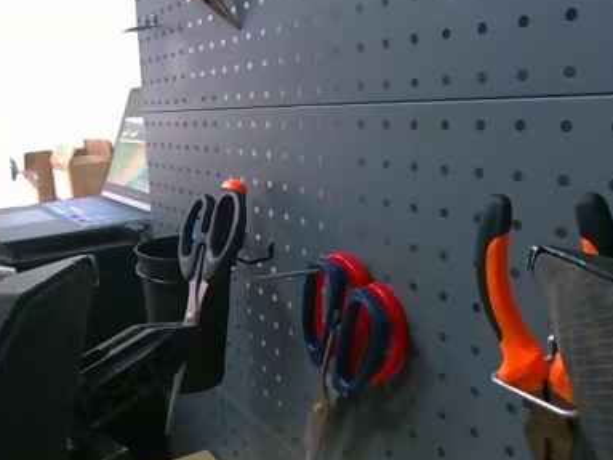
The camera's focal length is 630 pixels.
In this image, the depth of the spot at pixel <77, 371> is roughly 4 inches.
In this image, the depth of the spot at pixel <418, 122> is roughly 14 inches.
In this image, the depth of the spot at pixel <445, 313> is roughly 14 inches.
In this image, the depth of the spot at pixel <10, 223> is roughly 37 inches.
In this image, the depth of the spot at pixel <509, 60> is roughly 12 inches.
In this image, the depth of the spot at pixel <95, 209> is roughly 41 inches.
